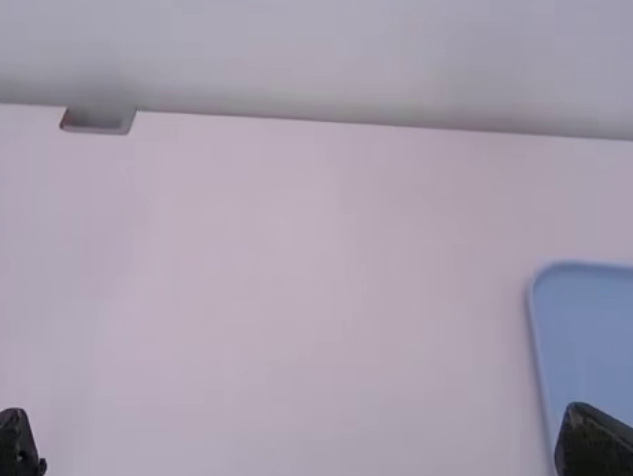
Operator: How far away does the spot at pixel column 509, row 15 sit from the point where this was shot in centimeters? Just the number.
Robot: 42.4
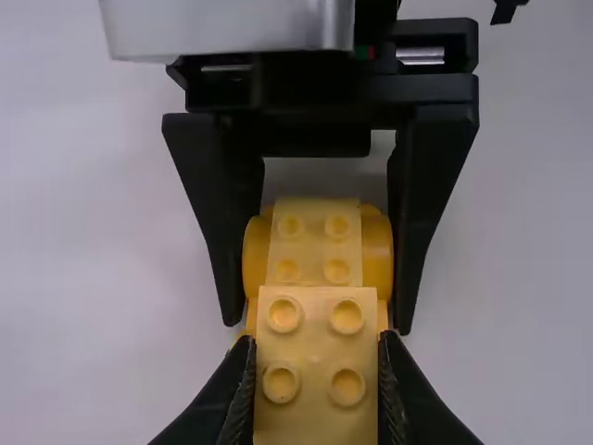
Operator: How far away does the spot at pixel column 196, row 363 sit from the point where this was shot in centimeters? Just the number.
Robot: 14.4
